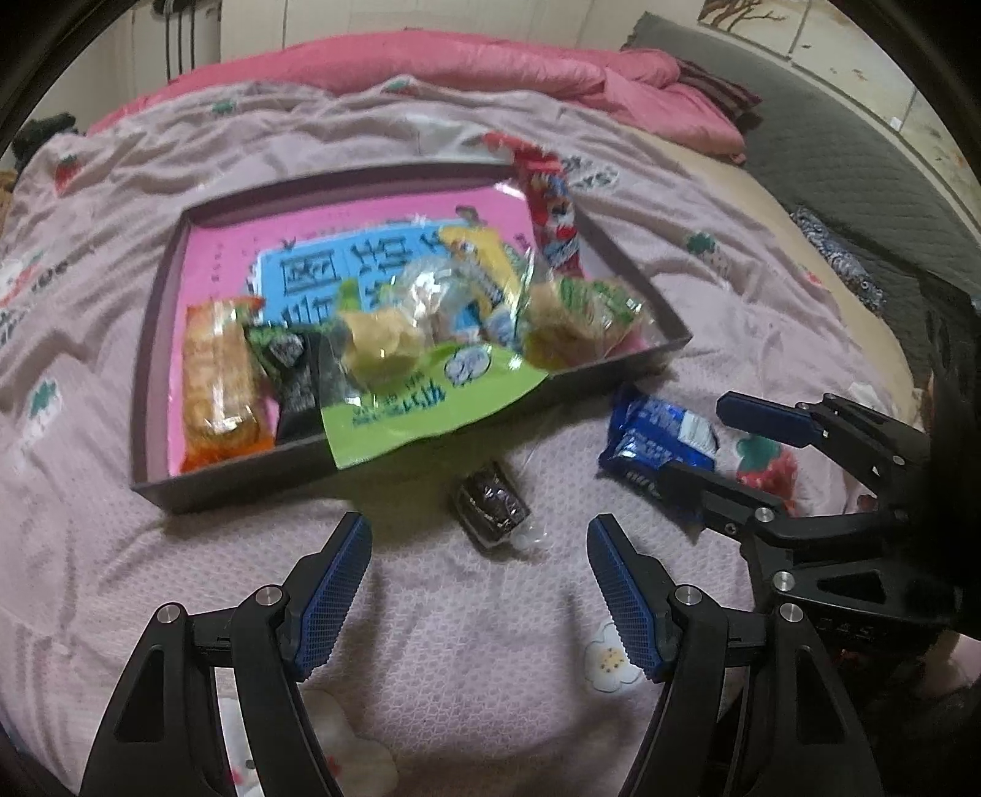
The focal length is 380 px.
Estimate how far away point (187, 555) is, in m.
0.116
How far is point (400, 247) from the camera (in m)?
0.233
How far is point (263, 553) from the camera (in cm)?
12.8
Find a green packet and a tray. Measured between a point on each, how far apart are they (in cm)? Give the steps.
Green packet: at (461, 383), depth ≈ 14.3 cm
Tray: at (305, 460), depth ≈ 13.2 cm
Gap across the image ≈ 6.6 cm
Depth gap = 14.3 − 13.2 = 1.1 cm
Straight-line distance = √(gap across the image² + depth gap²) = √(6.6² + 1.1²) = 6.7 cm
